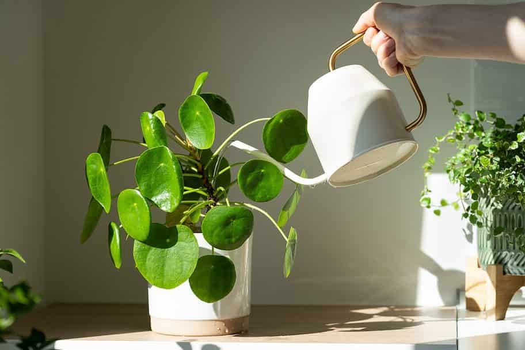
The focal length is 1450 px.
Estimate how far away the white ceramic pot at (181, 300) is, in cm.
176.7
